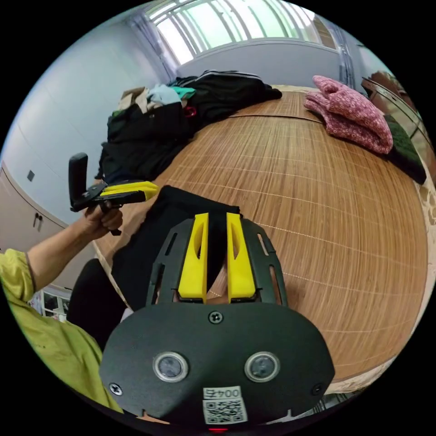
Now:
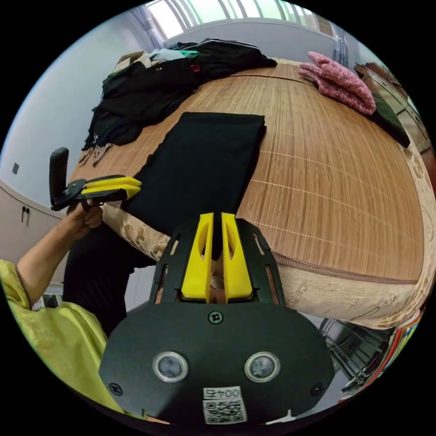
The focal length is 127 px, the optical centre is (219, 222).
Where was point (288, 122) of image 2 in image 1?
[274, 202]
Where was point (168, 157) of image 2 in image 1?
[144, 246]
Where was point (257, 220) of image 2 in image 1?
hidden
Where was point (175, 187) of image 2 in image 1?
[147, 282]
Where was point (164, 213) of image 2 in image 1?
[139, 301]
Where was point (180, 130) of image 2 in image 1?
[157, 214]
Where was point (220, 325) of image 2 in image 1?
on the gripper
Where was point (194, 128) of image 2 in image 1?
[167, 215]
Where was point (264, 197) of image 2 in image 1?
hidden
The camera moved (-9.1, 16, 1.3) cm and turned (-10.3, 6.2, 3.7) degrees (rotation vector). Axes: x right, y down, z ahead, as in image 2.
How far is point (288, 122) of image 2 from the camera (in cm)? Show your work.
Match in image 1: (274, 202)
Lens distortion: too large to triangulate
Depth by eye: about 23.6 cm
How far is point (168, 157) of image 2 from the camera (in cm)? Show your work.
Match in image 1: (144, 246)
Lens distortion: too large to triangulate
Depth by eye: about 24.0 cm
